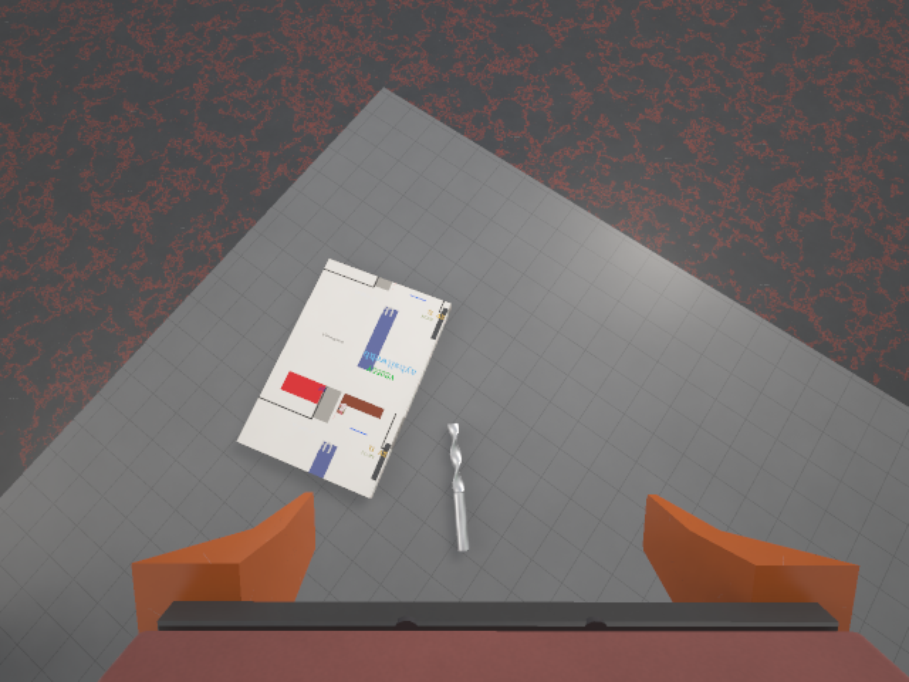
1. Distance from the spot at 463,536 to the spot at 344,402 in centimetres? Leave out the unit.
16.1
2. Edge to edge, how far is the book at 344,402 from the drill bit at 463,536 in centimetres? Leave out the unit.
4.0
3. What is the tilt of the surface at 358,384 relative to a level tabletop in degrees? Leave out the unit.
0
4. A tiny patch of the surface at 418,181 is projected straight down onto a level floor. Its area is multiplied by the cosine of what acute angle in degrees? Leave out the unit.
0
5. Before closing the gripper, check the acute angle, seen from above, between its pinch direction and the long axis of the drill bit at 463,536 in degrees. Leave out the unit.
85
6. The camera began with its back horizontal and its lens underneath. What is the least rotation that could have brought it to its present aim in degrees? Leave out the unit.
16
